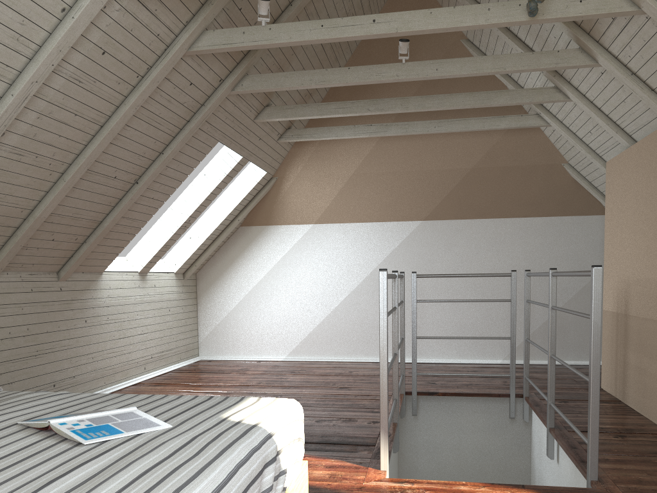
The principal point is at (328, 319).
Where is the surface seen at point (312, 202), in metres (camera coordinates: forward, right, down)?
(5.15, -0.15, -1.07)

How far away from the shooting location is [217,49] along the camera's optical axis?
2.66 m

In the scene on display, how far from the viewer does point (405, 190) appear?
195 inches

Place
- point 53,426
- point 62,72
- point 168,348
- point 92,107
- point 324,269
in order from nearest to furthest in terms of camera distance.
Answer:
point 53,426, point 62,72, point 92,107, point 168,348, point 324,269

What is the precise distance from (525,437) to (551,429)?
129cm

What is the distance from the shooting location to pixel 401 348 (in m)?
3.80

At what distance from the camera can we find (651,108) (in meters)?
2.89

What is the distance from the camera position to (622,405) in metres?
3.41

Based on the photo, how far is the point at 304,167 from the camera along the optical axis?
16.2 ft

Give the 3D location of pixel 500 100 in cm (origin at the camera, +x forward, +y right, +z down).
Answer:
(358, 109, -139)

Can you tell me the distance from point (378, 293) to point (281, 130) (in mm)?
1705

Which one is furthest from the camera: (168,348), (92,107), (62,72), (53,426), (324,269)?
(324,269)

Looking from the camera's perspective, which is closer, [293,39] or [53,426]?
[53,426]

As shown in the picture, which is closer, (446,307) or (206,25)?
(206,25)

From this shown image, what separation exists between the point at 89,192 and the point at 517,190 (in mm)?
3412

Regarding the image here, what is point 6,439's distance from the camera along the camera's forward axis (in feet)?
3.84

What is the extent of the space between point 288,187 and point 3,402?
12.7 ft

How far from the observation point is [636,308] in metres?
3.26

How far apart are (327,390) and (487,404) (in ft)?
3.92

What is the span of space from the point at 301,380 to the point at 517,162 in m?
2.51

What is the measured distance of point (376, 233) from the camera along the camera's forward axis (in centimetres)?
520

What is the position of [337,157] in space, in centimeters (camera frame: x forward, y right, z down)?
(482, 8, -139)
